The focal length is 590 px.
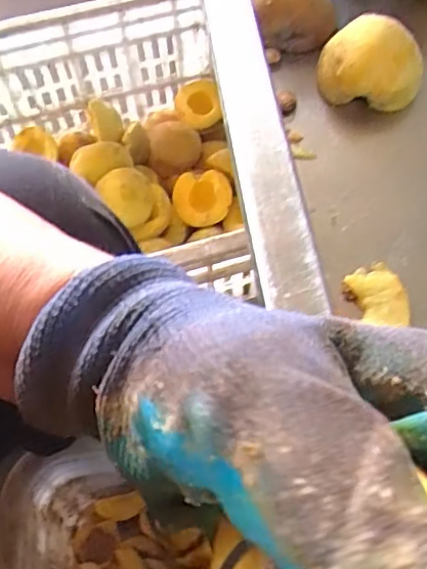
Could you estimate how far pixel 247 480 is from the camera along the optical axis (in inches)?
3.90

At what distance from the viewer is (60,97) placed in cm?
70.8

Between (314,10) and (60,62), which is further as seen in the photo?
(60,62)

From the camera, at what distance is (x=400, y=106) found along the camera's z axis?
0.358 metres

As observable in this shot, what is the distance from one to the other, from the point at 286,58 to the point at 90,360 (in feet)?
0.984

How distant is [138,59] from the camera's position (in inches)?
27.47

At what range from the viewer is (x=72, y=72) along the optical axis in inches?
26.86

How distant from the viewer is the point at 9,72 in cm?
65.6

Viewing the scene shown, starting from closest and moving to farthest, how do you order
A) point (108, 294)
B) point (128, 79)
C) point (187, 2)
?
point (108, 294) → point (187, 2) → point (128, 79)

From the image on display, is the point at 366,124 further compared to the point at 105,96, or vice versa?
the point at 105,96

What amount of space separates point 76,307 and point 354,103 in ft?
0.886

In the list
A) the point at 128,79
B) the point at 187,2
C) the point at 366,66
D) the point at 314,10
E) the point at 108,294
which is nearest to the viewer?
the point at 108,294

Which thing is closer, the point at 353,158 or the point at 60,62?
the point at 353,158

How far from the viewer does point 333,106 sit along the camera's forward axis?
0.366m

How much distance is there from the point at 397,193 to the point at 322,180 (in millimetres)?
43

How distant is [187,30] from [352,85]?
393 millimetres

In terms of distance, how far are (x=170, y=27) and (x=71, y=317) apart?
1.961 ft

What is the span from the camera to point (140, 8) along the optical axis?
638 mm

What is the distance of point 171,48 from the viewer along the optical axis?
0.694 metres

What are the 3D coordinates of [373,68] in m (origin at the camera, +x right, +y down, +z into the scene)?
(0.094, -0.127, 0.341)

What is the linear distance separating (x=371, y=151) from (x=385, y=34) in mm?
70

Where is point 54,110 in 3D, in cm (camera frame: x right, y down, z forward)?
(-19.5, -21.5, 71.9)

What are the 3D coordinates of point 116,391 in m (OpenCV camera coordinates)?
(-0.023, 0.026, 0.145)
